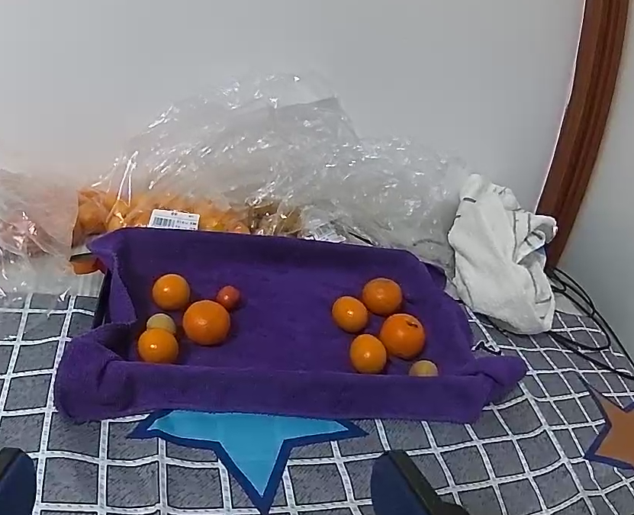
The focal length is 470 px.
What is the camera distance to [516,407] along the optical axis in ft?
1.334

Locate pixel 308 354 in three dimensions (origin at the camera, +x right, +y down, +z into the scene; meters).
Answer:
(-0.006, 0.084, 0.404)

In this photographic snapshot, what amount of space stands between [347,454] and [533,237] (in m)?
0.382

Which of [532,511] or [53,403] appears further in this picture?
[532,511]

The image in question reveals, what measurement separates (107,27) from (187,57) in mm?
105

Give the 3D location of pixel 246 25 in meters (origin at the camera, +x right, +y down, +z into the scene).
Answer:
(-0.072, -0.290, 0.530)

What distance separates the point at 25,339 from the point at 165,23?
40.0 cm

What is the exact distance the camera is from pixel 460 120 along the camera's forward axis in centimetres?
67.6

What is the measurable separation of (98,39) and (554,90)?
0.692 metres

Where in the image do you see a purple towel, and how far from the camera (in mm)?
[281,378], 329 mm

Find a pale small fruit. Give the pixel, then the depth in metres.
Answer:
(423, 368), 0.389 metres

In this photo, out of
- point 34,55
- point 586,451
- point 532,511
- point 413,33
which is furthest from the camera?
point 413,33

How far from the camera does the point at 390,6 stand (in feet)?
1.854

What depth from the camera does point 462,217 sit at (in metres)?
0.615

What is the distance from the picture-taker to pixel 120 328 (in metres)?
0.340

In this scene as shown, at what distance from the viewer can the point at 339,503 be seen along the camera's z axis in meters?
0.287

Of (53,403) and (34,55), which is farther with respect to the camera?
(34,55)

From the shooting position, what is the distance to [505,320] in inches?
19.74

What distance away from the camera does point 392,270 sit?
53.8 cm

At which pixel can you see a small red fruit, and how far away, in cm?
[227,297], 42.3 cm
